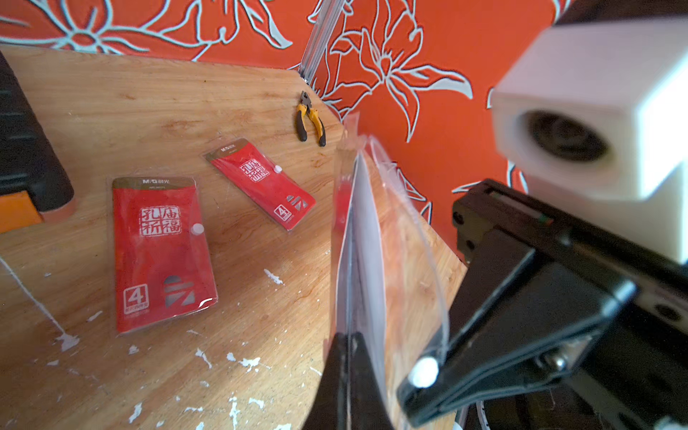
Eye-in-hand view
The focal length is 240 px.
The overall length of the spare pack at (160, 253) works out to 16.0cm.
